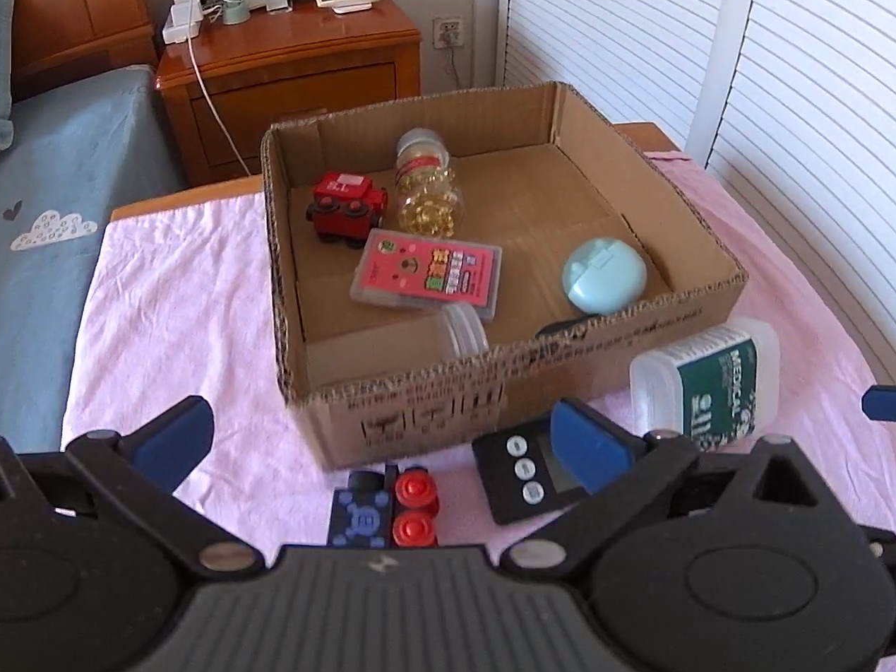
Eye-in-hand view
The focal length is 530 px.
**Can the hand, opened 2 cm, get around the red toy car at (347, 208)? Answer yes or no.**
No

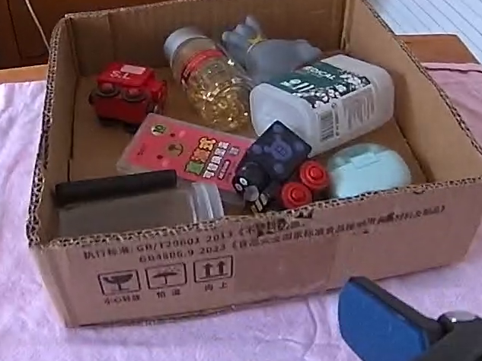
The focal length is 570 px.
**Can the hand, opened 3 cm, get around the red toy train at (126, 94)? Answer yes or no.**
No

